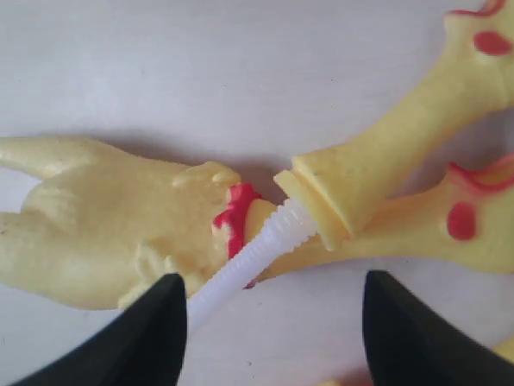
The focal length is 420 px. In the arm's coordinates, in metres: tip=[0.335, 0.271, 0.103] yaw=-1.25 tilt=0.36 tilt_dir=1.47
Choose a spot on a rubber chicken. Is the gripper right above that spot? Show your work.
Rubber chicken: at (492, 68)
Where the gripper would land: (323, 243)
Offset right in the image: about 0.058 m
Offset up in the image: about 0.070 m
Image right, in the arm's axes = (cos(yaw), sin(yaw)) = (cos(-1.25), sin(-1.25)) = (0.315, -0.949)
Image up, in the arm's axes = (-sin(yaw), cos(yaw)) = (0.949, 0.315)
Move = offset right * image right + offset up * image up = 0.058 * (0.315, -0.949) + 0.070 * (0.949, 0.315) = (0.085, -0.033) m
Goal = tip + move = (0.335, 0.271) + (0.085, -0.033) = (0.420, 0.238) m
Length of the move = sqrt(0.085^2 + (-0.033)^2) = 0.091 m
Lined up (within 0.02 m)? 0.091 >= 0.02, so no
